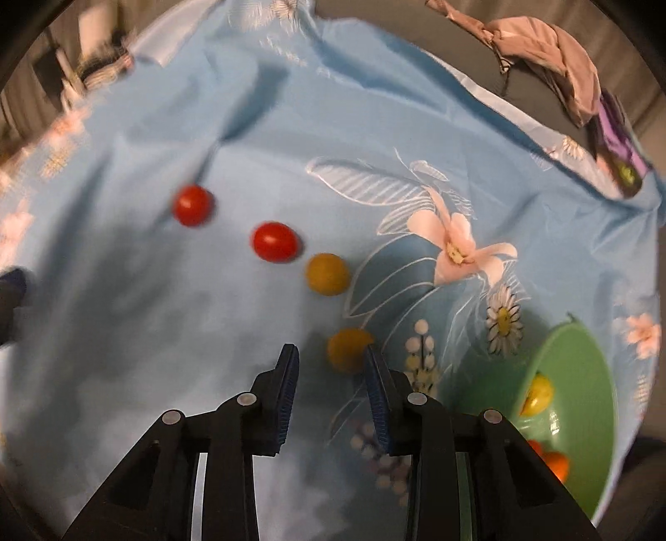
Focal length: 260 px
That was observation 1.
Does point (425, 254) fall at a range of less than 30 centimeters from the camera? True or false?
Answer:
True
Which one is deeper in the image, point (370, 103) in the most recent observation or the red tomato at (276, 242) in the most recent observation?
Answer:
point (370, 103) in the most recent observation
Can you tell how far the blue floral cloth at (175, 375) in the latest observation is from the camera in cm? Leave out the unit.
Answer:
12.1
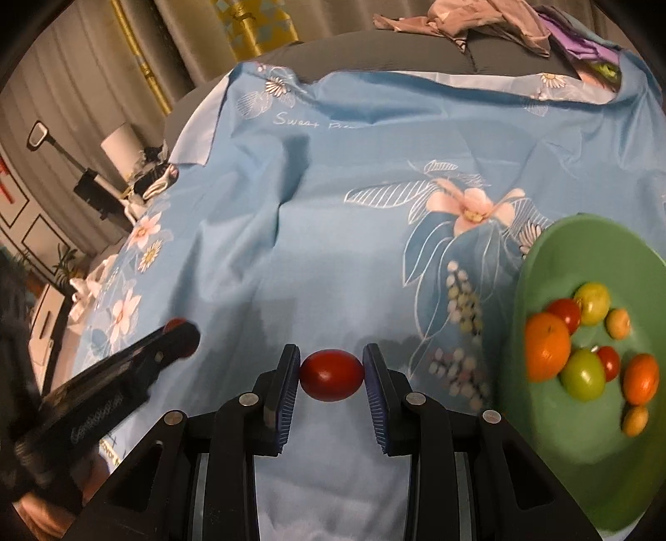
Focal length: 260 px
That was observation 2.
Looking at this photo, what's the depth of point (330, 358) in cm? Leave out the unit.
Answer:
11.7
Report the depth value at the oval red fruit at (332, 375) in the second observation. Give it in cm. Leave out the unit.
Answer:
11.3
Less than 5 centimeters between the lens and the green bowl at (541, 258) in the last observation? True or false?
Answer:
False
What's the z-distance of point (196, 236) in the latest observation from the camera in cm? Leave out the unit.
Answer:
28.6
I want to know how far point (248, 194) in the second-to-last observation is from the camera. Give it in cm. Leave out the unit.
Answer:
16.5
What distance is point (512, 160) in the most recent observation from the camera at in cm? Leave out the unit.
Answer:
25.3
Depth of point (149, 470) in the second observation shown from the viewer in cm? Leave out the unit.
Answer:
4.4
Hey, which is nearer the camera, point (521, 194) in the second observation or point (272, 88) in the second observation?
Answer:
point (521, 194) in the second observation
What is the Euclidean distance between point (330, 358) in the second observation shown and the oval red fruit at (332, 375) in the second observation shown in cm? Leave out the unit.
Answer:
0.8
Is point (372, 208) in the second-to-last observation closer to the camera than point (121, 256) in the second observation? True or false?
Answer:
True
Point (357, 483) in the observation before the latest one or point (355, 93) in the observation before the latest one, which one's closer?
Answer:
point (357, 483) in the observation before the latest one
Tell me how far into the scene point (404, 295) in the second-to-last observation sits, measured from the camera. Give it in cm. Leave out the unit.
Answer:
14.5
